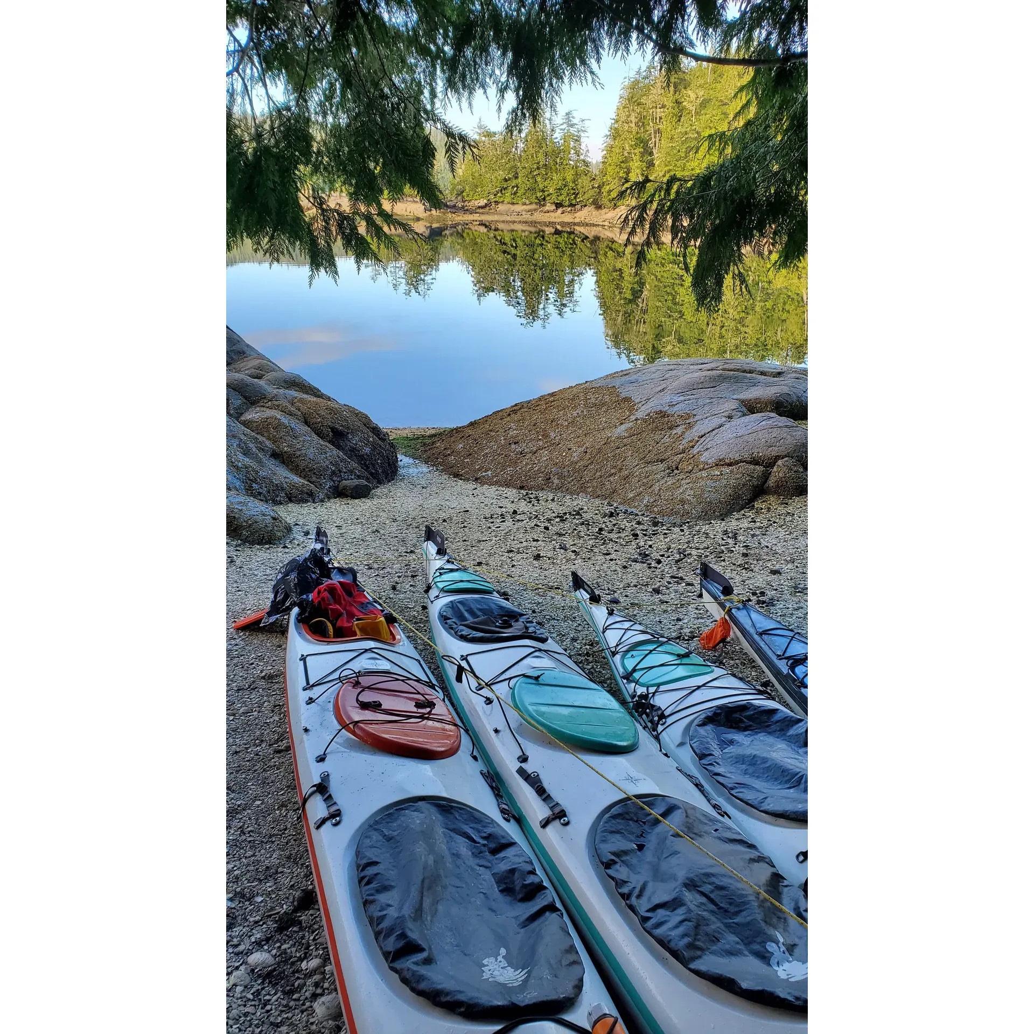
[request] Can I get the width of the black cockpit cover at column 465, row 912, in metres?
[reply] 0.37 m
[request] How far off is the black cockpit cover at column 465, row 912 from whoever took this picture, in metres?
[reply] 1.75 m
